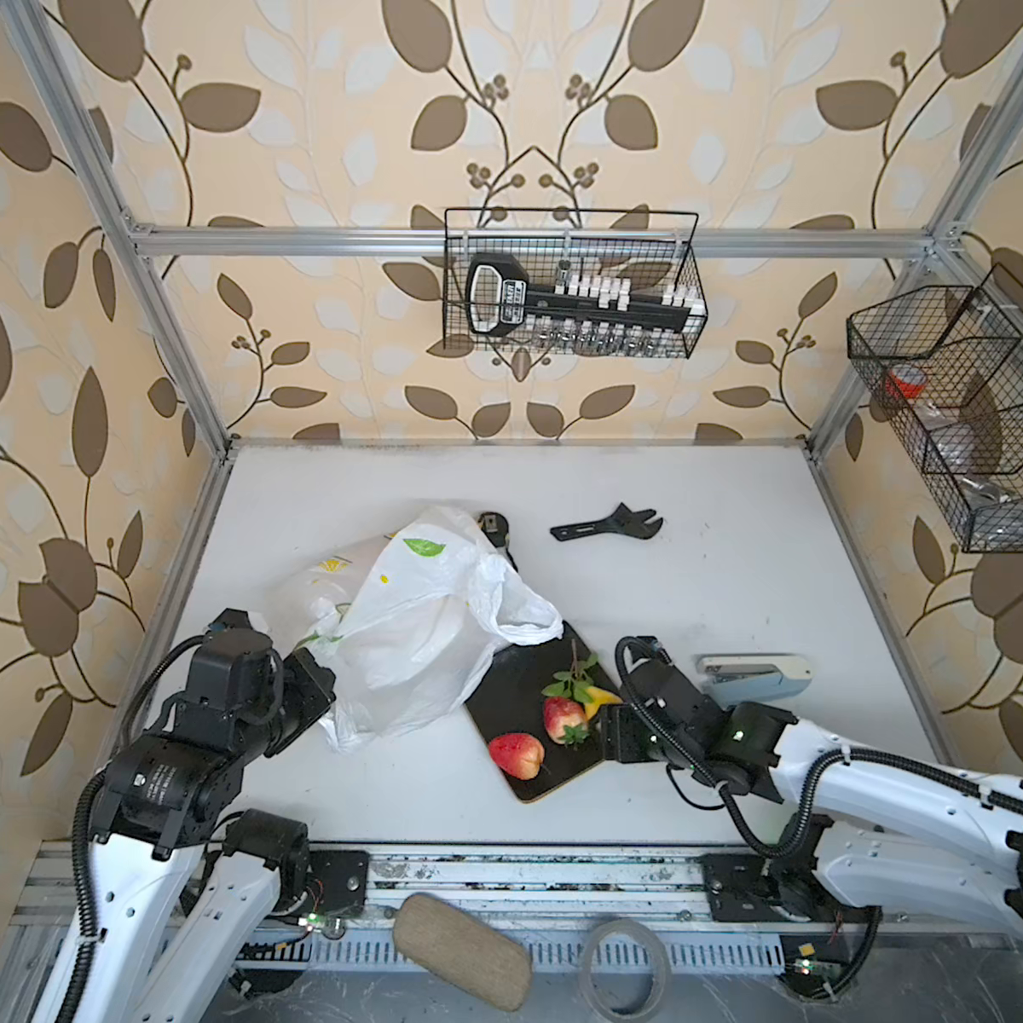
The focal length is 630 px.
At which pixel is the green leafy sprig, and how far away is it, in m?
(575, 682), 0.858 m
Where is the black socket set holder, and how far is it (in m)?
(501, 295), 0.855 m
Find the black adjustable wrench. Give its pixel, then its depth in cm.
(642, 524), 109.5 cm
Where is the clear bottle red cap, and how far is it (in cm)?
(979, 493), 73.1 cm
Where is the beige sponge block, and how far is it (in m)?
(442, 938), 0.689 m
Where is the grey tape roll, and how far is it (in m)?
(657, 953), 0.722 m
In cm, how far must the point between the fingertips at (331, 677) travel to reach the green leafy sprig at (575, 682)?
33.3
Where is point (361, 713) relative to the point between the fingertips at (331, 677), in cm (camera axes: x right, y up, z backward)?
2.4, -6.0, -5.4
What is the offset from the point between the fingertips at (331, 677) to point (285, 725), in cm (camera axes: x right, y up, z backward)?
-1.1, -0.9, 13.5
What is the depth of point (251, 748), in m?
0.54
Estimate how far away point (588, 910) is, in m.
0.74
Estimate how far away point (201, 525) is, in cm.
116.5
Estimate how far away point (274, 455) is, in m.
1.23
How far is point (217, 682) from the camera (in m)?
0.50
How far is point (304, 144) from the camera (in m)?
0.85
